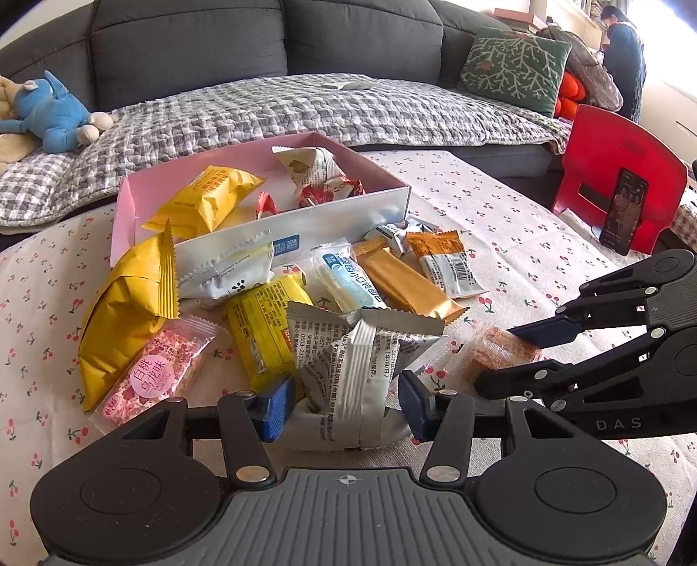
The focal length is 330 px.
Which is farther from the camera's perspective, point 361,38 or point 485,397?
point 361,38

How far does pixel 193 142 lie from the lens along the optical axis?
1.196 feet

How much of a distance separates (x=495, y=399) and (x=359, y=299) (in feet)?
0.33

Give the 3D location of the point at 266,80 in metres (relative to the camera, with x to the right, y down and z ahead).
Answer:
(-0.207, -0.553, 0.660)

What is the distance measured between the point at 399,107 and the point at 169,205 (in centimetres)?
42.6

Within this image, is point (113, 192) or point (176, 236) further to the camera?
point (113, 192)

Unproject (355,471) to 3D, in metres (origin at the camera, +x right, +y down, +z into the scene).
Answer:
(0.001, 0.036, 0.062)

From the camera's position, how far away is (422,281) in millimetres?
233

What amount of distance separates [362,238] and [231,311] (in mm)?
134

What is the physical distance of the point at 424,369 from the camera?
0.19 meters

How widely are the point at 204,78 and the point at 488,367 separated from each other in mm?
906

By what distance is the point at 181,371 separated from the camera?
0.529 ft

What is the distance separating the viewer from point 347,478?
6.0 centimetres

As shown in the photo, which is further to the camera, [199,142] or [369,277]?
[199,142]

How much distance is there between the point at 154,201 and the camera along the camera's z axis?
0.32 meters

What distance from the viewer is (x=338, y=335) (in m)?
0.13

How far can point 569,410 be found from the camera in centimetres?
10.1

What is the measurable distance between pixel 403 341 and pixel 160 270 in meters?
0.13

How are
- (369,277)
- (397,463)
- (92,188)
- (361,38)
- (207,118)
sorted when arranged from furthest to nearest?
1. (361,38)
2. (207,118)
3. (92,188)
4. (369,277)
5. (397,463)

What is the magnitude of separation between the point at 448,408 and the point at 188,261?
0.19 m

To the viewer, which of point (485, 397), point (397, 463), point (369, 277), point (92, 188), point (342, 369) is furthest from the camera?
point (92, 188)

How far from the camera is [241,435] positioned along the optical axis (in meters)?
0.07

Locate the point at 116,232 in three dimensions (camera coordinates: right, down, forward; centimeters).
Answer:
(-18.7, -5.6, 20.9)
